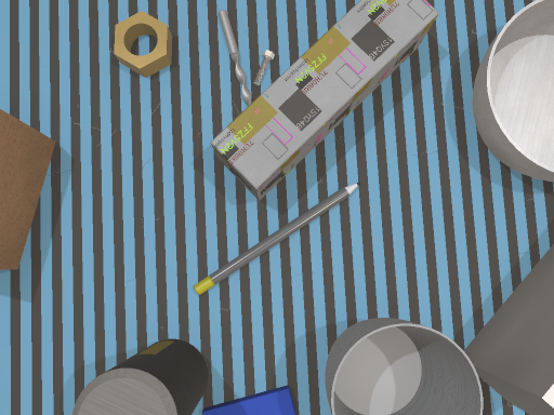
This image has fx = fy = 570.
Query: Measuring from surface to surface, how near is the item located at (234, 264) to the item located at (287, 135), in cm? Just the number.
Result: 2.6
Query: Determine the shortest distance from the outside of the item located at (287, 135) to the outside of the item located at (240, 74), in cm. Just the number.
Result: 1.1
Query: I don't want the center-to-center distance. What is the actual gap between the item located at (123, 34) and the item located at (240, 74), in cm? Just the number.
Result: 3.9
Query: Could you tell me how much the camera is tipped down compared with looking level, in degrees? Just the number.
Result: 84
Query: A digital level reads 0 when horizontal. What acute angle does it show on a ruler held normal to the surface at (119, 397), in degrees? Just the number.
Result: 90
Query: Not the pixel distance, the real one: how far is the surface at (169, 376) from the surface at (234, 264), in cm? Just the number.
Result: 12.3
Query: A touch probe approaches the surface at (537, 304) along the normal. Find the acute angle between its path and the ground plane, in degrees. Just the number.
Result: 0
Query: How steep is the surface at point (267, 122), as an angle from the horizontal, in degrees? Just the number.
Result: 0
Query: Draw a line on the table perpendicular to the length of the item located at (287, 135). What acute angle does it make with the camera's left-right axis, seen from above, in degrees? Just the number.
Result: 46
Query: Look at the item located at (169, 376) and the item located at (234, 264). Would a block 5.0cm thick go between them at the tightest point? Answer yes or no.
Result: no
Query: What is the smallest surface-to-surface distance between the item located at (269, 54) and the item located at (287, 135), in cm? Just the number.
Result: 2.0
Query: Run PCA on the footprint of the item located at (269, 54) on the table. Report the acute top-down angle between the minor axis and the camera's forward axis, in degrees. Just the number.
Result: 68
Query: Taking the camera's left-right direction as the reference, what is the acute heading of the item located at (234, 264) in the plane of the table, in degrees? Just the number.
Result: 33
